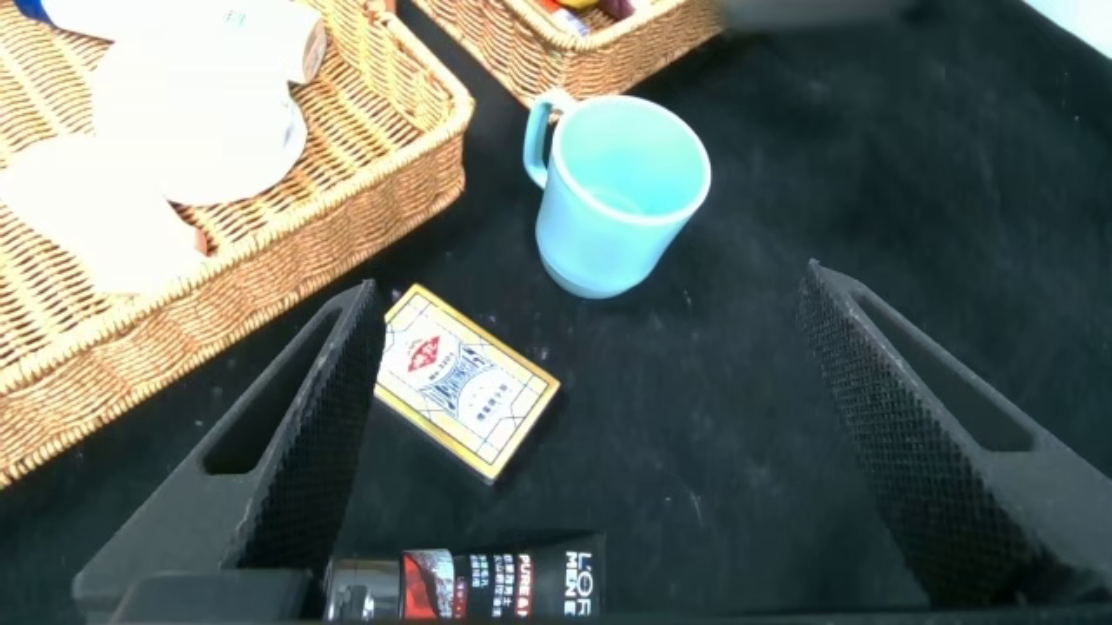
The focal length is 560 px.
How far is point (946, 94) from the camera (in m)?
0.483
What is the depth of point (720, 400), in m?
0.323
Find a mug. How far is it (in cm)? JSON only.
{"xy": [619, 191], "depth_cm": 33.5}
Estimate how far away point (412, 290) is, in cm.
30.6
